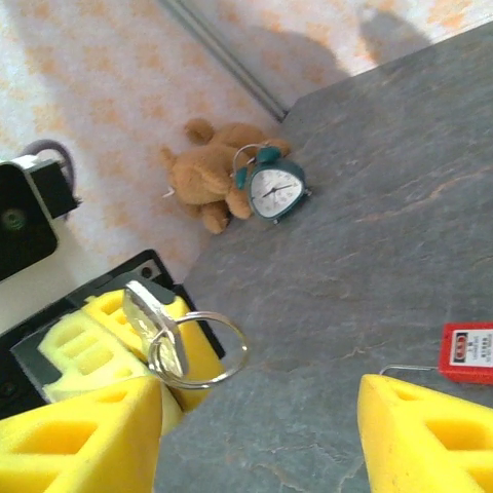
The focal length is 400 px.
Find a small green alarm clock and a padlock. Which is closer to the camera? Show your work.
Small green alarm clock: pixel (276, 187), depth ≈ 57.9 cm
Padlock: pixel (479, 351), depth ≈ 27.0 cm
Compare the depths: 27.0 < 57.9
Closer to the camera: padlock
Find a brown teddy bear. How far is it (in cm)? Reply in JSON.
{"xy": [200, 174], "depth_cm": 66.3}
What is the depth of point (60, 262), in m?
0.17
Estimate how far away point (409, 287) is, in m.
0.37
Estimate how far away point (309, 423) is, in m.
0.36
